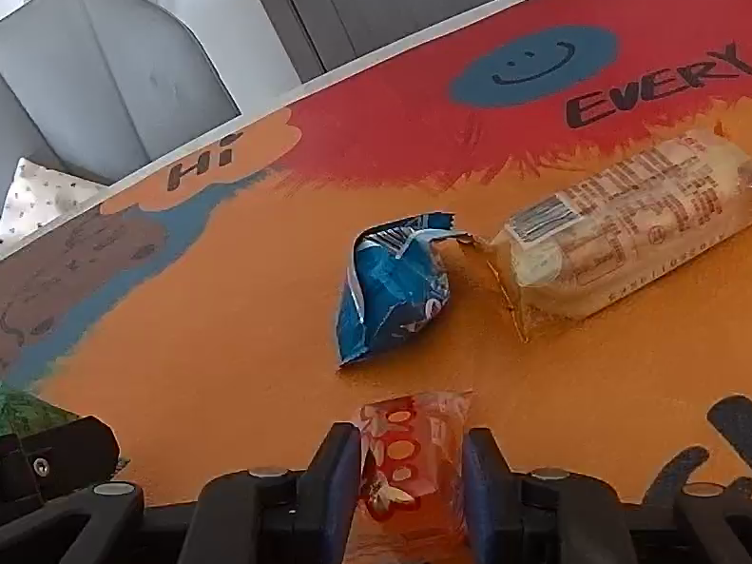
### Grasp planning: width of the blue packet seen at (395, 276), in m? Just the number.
0.031

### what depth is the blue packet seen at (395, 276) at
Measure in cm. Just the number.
20.7

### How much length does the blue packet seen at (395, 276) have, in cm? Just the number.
4.3

